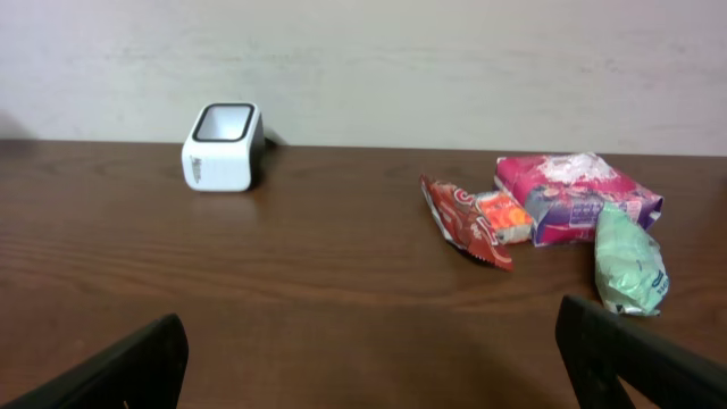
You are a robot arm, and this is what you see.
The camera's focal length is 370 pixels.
[request] What's the range from the camera to point <300, 360>? Give it in mm. A rough figure will do. Answer in JSON.
[reply] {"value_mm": 277}
[request] Need to know how much deeper point <55, 36> is than point <273, 328>. Give it in mm. A rough figure will do. Answer in JSON.
[reply] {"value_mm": 246}
[request] Determine whether point <291, 30> is positioned at a distance of less than 300 millimeters from the camera. Answer in JSON.
[reply] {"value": false}
[request] How far off is point <273, 314> from whoever took this picture? Give it in mm. A rough figure will do. Answer in JSON.
[reply] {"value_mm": 315}
[request] Camera distance of point <331, 360>? Give it in mm. A rough figure will do. Answer in JSON.
[reply] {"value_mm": 277}
